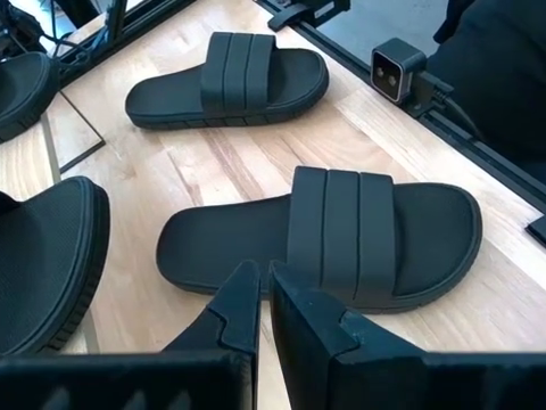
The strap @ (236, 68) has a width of 7 cm.
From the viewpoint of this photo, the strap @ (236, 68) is 40 cm away.
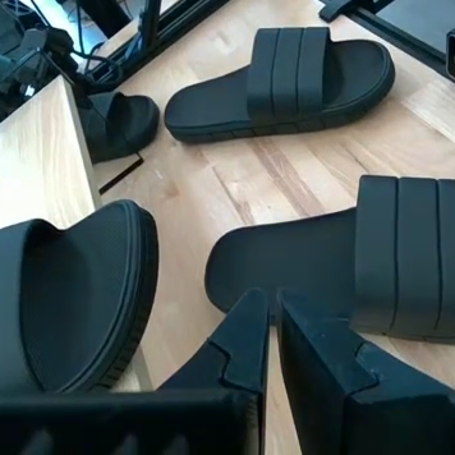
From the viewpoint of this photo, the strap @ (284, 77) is 40 cm away.
